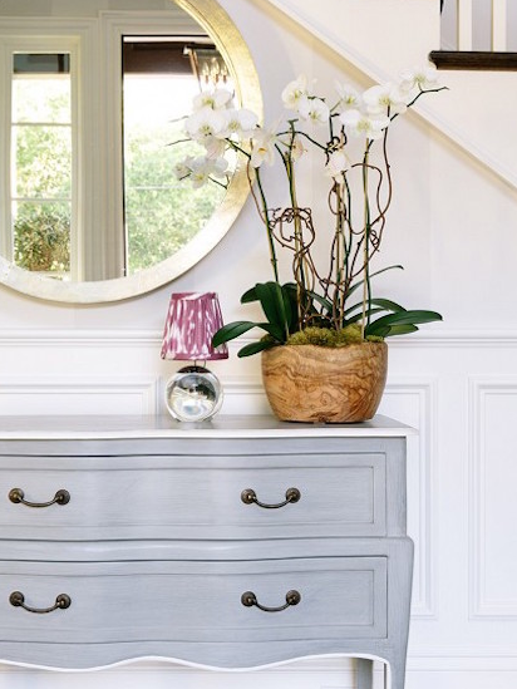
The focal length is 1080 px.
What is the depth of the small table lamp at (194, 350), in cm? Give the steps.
Opposite edges: (194, 292), (194, 424)
True size ≈ 31.6 cm
Apparent size = 424 − 292 = 132 px
Distance from the camera = focal length × true size / apparent size = 1080 × 31.6 / 132 = 258.5 cm
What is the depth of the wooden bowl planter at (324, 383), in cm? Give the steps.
Opposite edges: (262, 382), (386, 379)
True size ≈ 29.0 cm
Apparent size = √((386 − 262)² + (382 − 379)²) = 124 px
Distance from the camera = focal length × true size / apparent size = 1080 × 29.0 / 124 = 252.6 cm
